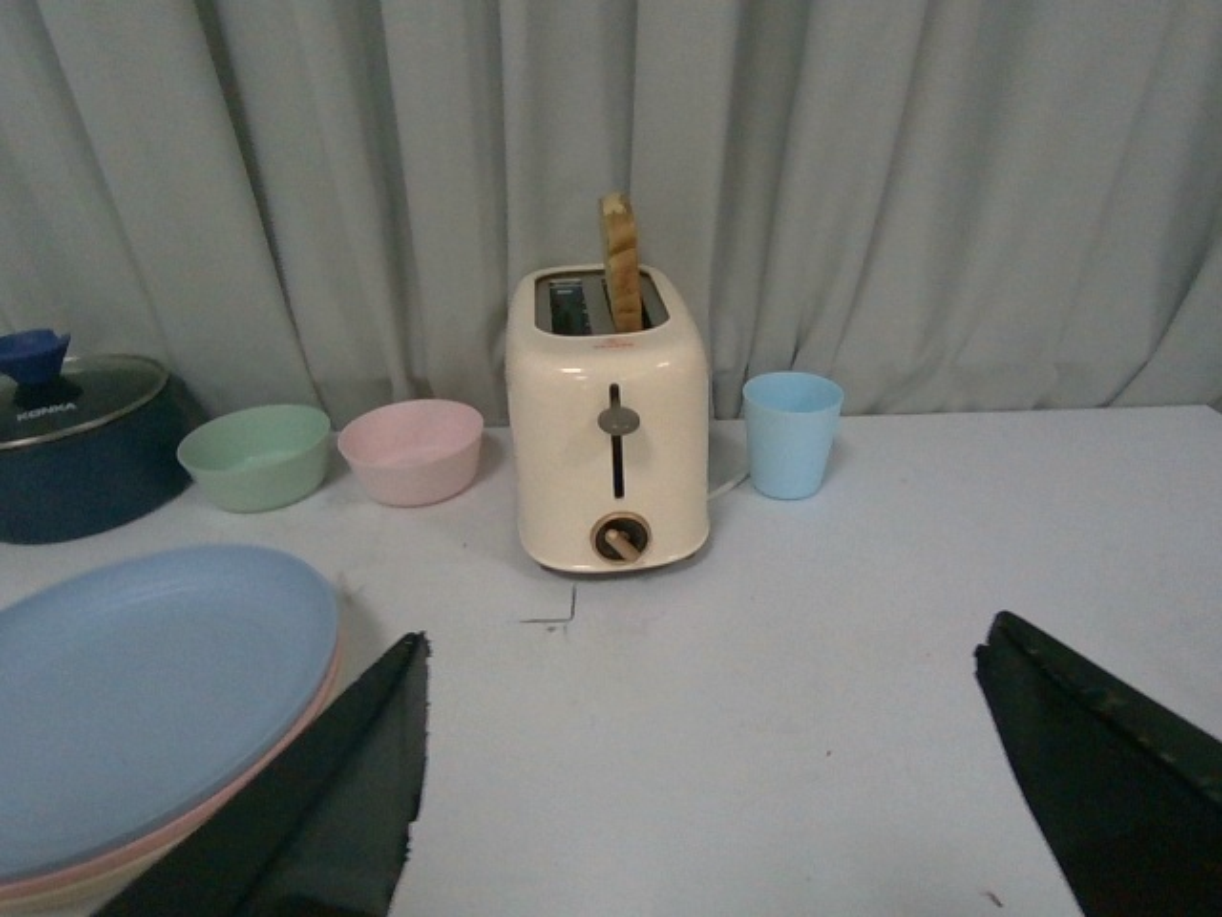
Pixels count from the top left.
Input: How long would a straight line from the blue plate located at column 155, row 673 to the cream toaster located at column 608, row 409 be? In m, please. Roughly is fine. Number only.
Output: 0.32
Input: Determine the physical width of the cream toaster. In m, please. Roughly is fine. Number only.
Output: 0.12
